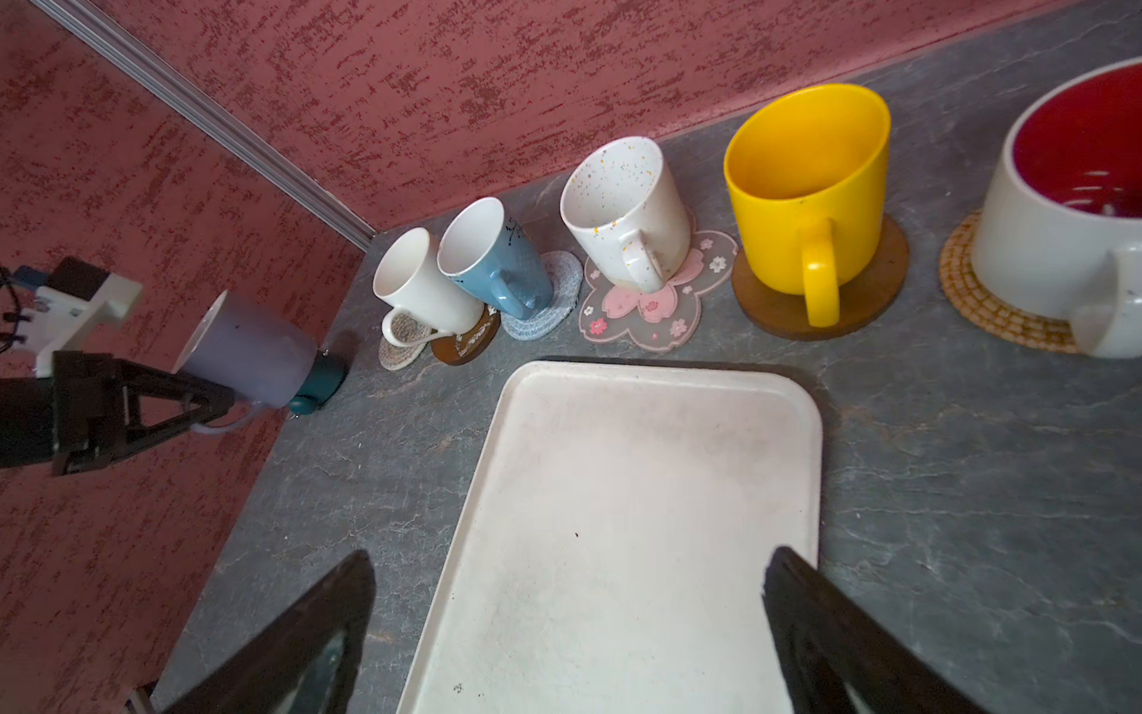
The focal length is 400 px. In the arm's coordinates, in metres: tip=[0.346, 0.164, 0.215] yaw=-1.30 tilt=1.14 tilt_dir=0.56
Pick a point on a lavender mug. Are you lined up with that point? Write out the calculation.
Lavender mug: at (247, 350)
Going straight down, the gripper lands at: (745, 617)
Error right in the picture: about -0.341 m
Error up in the picture: about 0.187 m
Picture right, in the arm's axes = (cos(yaw), sin(yaw)) = (cos(-1.30), sin(-1.30)) = (0.267, -0.964)
Picture up, in the arm's axes = (-sin(yaw), cos(yaw)) = (0.964, 0.267)
Move = error right * picture right + error up * picture up = -0.341 * (0.267, -0.964) + 0.187 * (0.964, 0.267) = (0.089, 0.379) m
Target = tip + move = (0.346, 0.164) + (0.089, 0.379) = (0.435, 0.543) m
Length of the move = sqrt(0.089^2 + 0.379^2) = 0.389 m
Lined up (within 0.02 m)? 0.389 >= 0.02, so no
